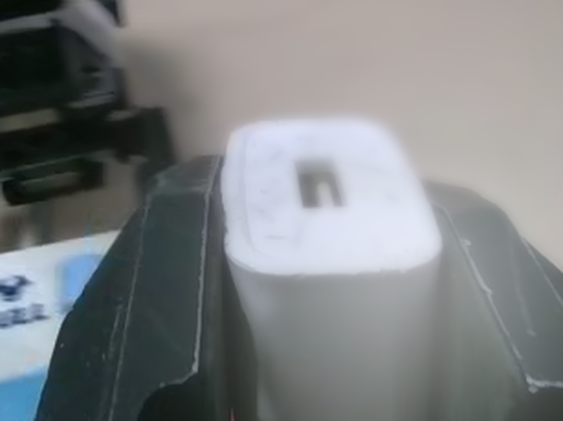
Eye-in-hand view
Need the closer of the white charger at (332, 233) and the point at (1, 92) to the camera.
The white charger at (332, 233).

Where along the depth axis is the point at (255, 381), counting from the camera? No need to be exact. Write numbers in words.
Eight centimetres.

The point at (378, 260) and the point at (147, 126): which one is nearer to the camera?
The point at (378, 260).

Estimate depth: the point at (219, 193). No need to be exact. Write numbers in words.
Eight centimetres.

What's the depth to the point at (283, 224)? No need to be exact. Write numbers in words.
Seven centimetres.

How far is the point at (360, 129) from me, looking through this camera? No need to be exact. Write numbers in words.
Nine centimetres.

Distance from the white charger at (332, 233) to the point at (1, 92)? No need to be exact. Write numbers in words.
Nineteen centimetres.

